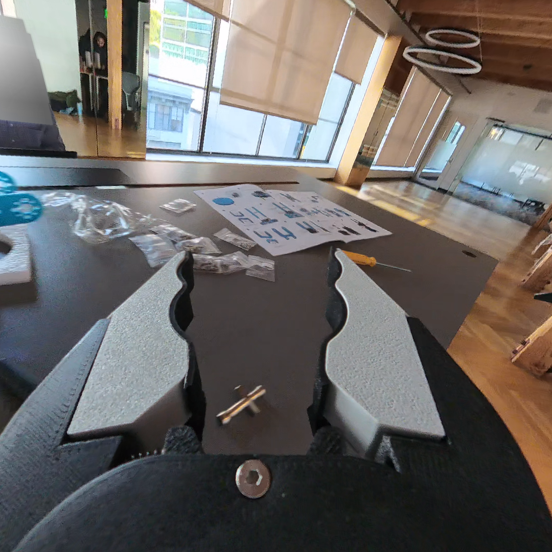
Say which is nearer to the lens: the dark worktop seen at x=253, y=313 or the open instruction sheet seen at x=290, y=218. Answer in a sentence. Of the dark worktop seen at x=253, y=313 and the open instruction sheet seen at x=290, y=218, the lower depth value goes to the dark worktop.
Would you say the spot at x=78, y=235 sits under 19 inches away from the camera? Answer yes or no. yes
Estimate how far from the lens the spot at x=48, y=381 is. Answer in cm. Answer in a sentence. From where the picture was taken, the spot at x=48, y=381 is about 6.9 centimetres away.
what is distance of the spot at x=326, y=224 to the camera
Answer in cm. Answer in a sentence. The camera is separated from the spot at x=326, y=224 by 66.7 centimetres.
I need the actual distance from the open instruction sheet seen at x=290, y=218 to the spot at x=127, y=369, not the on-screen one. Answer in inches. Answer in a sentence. The spot at x=127, y=369 lies at a distance from the open instruction sheet seen at x=290, y=218 of about 22.2 inches.
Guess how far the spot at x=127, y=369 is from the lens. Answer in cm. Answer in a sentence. The distance between the lens and the spot at x=127, y=369 is 7.2 centimetres.
